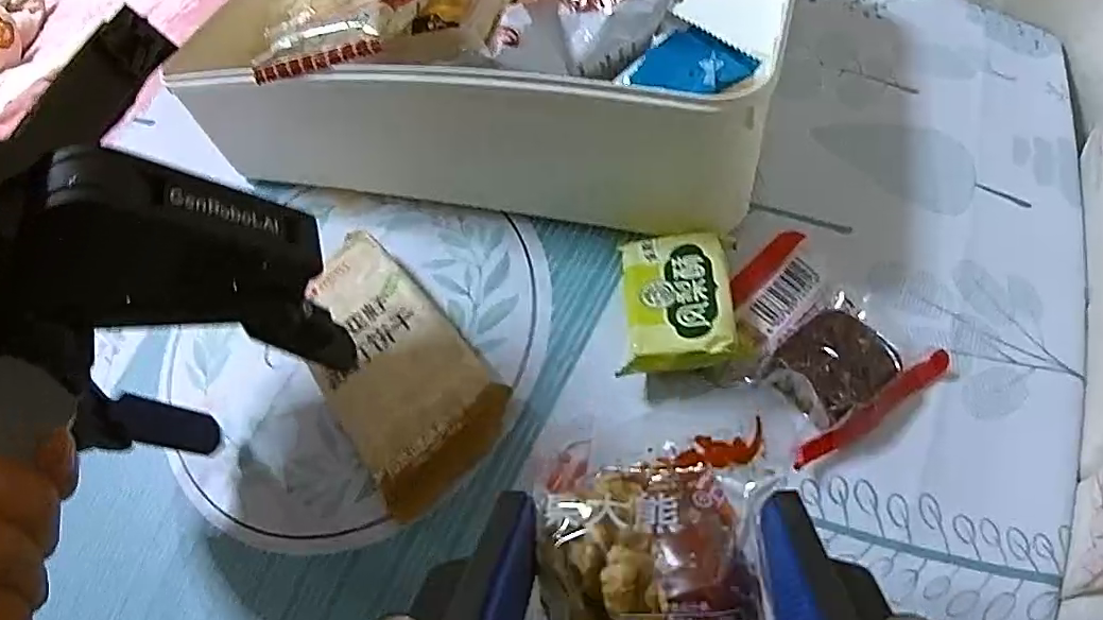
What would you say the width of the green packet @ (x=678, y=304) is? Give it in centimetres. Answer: 4.0 cm
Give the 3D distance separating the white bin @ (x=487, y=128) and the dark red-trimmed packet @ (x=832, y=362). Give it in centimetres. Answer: 15.4 cm
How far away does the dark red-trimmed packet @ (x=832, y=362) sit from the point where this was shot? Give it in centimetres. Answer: 22.4 cm
